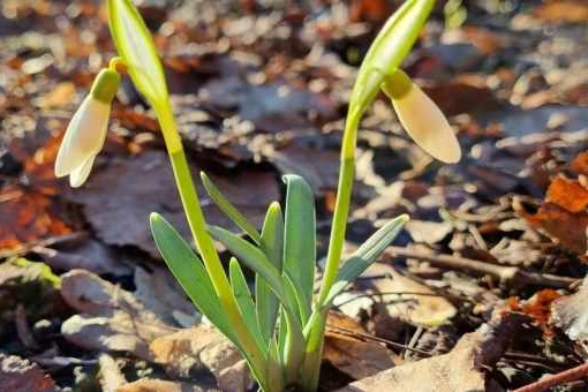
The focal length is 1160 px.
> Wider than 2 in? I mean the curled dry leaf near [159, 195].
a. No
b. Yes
a
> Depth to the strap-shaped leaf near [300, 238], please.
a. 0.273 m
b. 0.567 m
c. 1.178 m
a
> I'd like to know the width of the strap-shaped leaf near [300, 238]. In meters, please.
0.007 m
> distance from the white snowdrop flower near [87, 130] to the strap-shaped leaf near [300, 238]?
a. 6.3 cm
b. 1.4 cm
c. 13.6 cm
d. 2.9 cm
a
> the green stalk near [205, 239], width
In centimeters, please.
0.4 cm
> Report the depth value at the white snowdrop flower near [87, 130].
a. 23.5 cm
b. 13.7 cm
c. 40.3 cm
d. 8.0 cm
a
